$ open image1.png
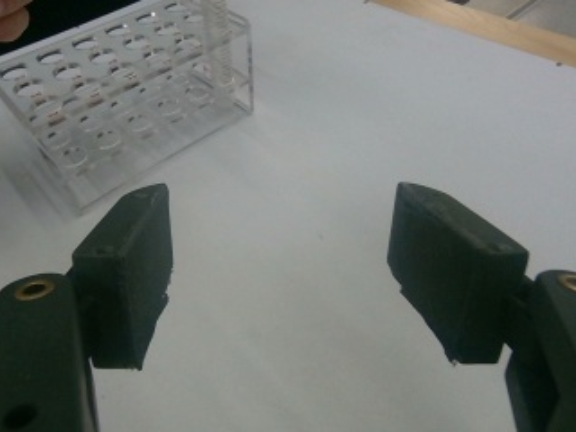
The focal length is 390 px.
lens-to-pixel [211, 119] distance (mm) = 290
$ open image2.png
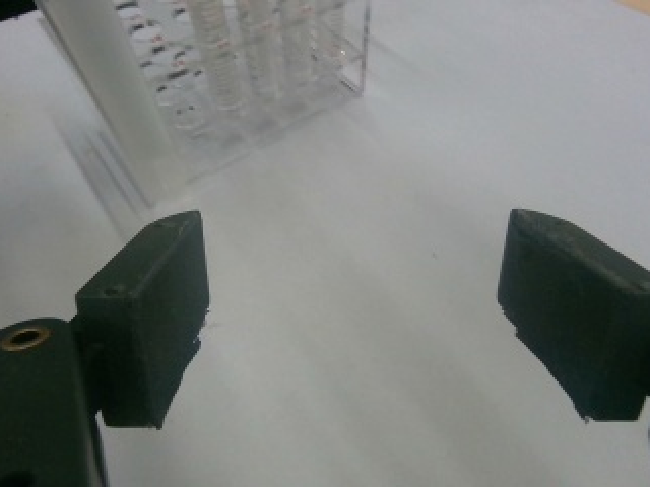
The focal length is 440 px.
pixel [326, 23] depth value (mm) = 241
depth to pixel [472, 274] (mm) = 214
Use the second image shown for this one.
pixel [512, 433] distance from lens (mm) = 175
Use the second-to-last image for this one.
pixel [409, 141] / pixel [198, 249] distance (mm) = 170
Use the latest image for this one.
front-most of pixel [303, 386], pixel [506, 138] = pixel [303, 386]
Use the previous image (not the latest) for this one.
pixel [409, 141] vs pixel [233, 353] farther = pixel [409, 141]
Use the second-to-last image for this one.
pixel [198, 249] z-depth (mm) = 227
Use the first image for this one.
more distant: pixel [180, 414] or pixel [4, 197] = pixel [4, 197]
